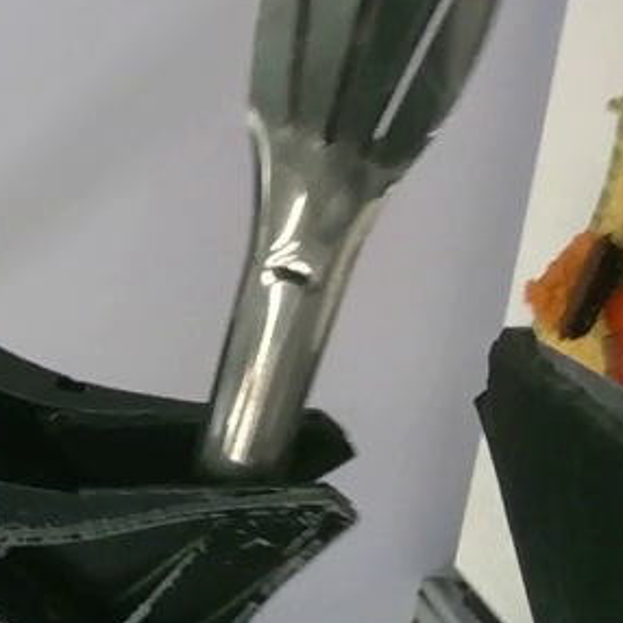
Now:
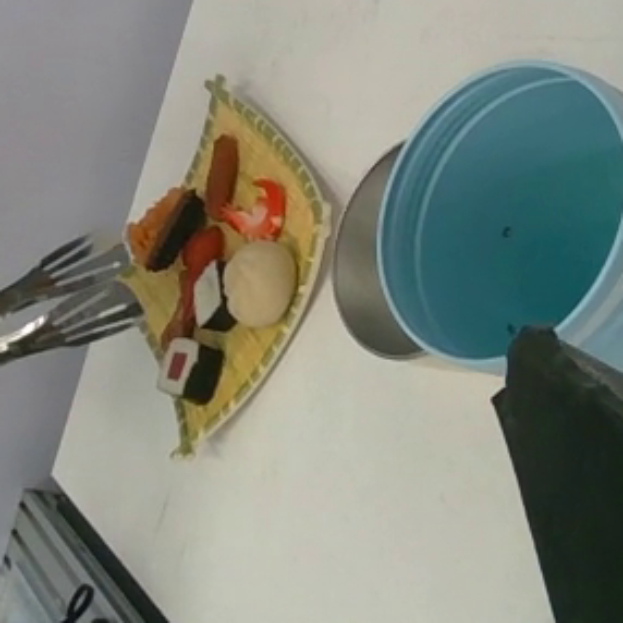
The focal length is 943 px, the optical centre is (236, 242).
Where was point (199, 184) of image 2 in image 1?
[615, 227]
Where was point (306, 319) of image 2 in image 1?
out of view
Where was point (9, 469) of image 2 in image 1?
[405, 555]
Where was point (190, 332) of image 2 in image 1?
out of view
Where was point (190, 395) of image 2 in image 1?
out of view
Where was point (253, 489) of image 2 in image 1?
out of view
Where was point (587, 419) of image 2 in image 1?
on the gripper
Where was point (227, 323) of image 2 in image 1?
out of view
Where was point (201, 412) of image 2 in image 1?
out of view
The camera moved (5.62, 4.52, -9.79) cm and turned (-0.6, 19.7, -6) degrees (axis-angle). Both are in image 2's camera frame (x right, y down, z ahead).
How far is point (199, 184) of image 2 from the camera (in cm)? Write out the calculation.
Same point in image 1: (615, 227)
Lens distortion: small
Without the rotation = (615, 227) rotated by (0.6, -19.7, 6) degrees = (273, 239)
Shift in x = 273 - 199 = 74 px
Pixels from centre = 273 - 236 = 37 px
Depth = (focal length × move right - pixels from centre × move ahead) / shift = (943 × 5.62 - 37 × (-9.79)) / 74 = (5299.66 - (-362.23)) / 74 = 5661.89 / 74 = 76.5 cm
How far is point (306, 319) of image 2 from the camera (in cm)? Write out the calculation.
Same point in image 1: out of view, so can't triangulate
Depth ≈ 63.0 cm
